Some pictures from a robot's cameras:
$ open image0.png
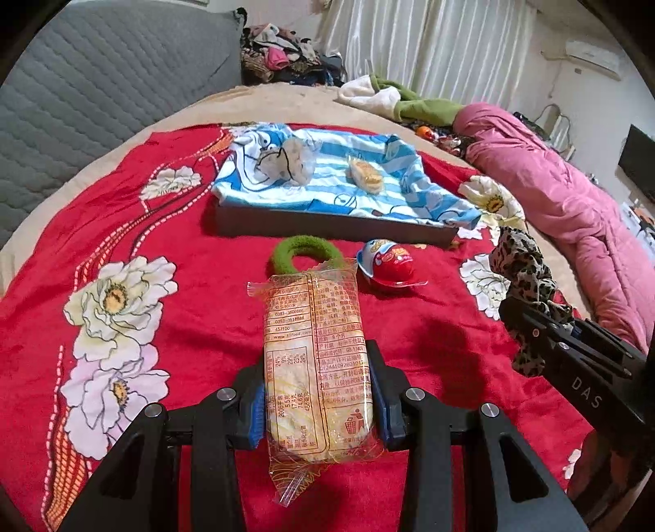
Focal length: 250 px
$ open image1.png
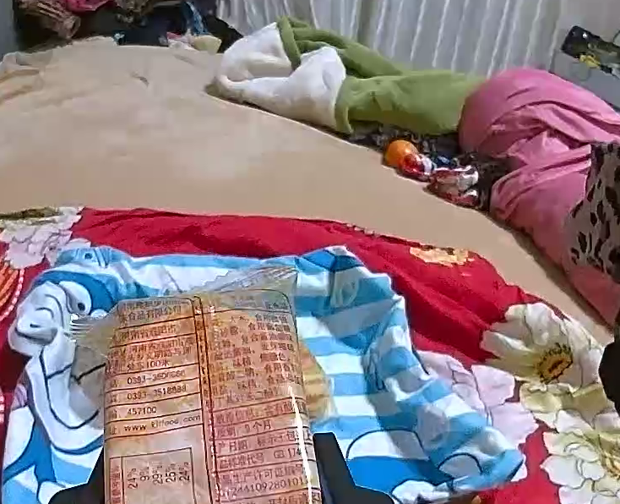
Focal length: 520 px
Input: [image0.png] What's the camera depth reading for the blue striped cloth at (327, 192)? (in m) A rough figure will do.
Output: 0.35m
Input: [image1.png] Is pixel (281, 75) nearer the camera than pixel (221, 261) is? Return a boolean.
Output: false
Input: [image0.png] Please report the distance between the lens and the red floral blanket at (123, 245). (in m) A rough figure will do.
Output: 0.21m
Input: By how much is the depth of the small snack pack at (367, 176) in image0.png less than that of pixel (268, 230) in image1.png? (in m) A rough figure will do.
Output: 0.19m
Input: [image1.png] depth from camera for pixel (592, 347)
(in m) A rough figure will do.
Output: 0.45m
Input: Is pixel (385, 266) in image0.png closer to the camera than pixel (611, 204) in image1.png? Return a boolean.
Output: false
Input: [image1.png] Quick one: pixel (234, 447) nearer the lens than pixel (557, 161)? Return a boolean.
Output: true
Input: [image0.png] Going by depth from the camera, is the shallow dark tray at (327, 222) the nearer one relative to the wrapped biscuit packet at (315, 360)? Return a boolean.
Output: false
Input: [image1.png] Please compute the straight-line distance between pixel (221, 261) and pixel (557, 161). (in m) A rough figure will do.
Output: 0.60m
